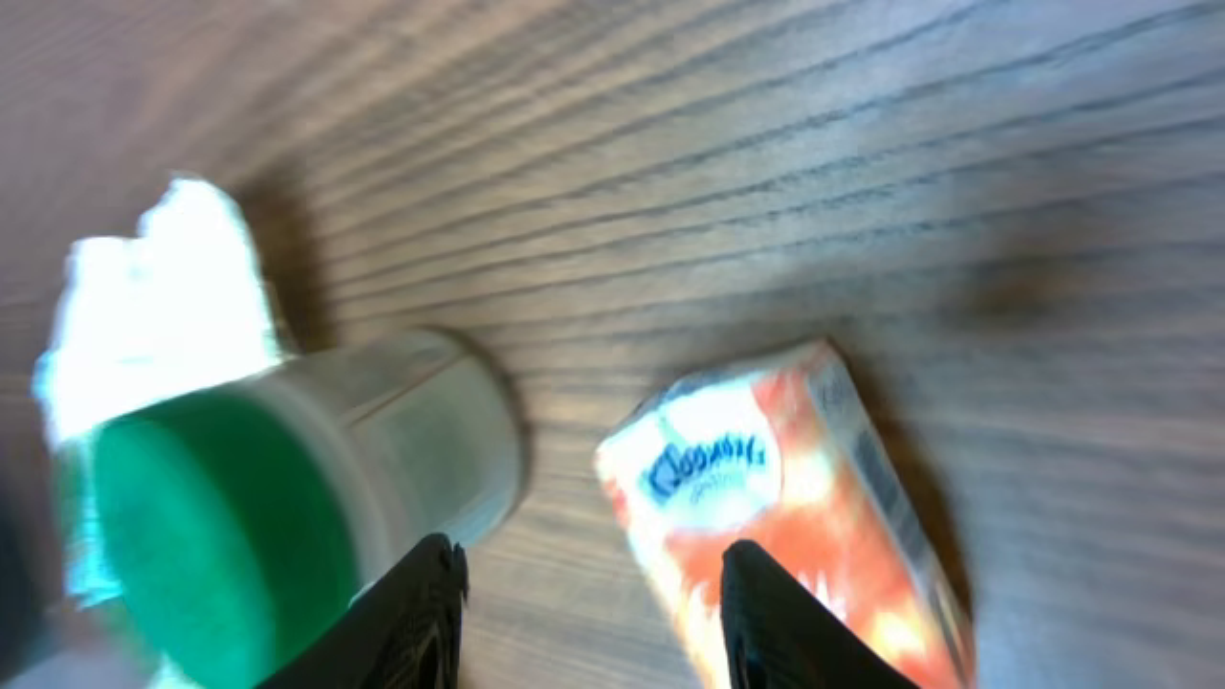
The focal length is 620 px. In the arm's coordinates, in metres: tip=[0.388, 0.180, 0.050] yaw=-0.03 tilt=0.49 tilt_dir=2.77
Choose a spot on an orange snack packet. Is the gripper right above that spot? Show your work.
Orange snack packet: at (741, 458)
Spot straight below the gripper: (684, 476)
Error right in the picture ≈ 0.011 m
Error up in the picture ≈ 0.006 m
Picture right, in the arm's axes = (cos(yaw), sin(yaw)) = (cos(-0.03), sin(-0.03)) = (1.000, -0.030)
Picture up, in the arm's axes = (-sin(yaw), cos(yaw)) = (0.030, 1.000)
Move = error right × picture right + error up × picture up = 0.011 × (1.000, -0.030) + 0.006 × (0.030, 1.000) = (0.011, 0.006) m
Target = tip + move = (0.388, 0.180) + (0.011, 0.006) = (0.399, 0.186) m
Length of the move = √(0.011² + 0.006²) = 0.013 m
Lined up (within 0.02 m)? 0.013 < 0.02, so yes
